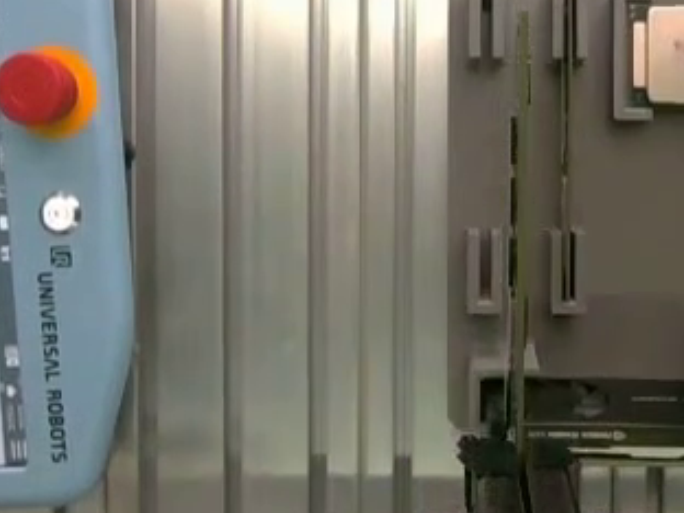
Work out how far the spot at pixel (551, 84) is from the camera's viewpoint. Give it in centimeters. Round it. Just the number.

38

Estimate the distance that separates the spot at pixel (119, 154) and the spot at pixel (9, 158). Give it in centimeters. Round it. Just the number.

4

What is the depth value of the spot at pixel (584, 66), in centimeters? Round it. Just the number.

37

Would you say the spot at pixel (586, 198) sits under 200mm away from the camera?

Nope.

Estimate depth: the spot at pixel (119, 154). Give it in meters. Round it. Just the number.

0.38

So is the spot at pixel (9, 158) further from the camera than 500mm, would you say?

Nope.

